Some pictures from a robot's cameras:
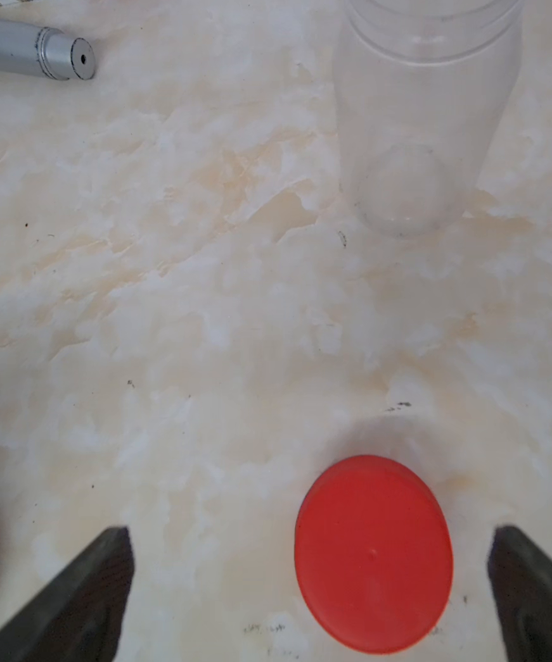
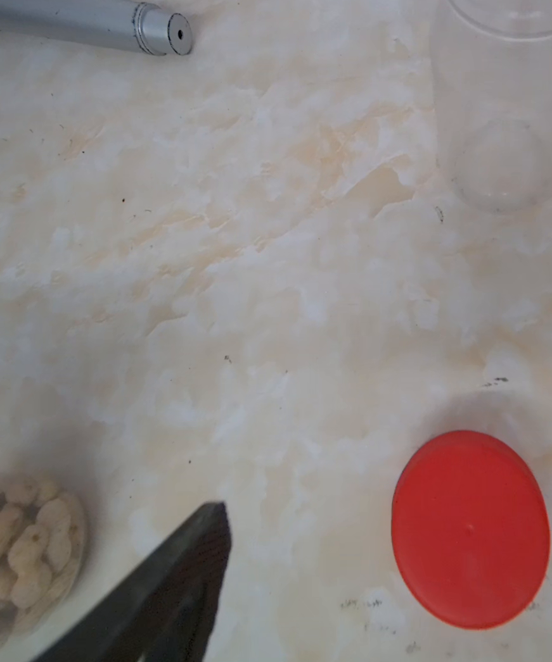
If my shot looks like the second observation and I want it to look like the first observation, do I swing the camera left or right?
right
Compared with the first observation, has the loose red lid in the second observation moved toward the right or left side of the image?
right
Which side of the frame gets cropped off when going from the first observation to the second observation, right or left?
right
